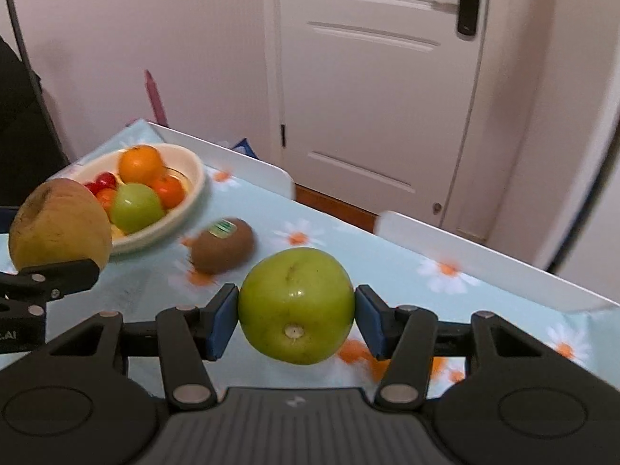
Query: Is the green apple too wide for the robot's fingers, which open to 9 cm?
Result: no
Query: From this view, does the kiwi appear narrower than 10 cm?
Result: yes
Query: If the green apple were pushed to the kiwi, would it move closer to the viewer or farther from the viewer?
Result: farther
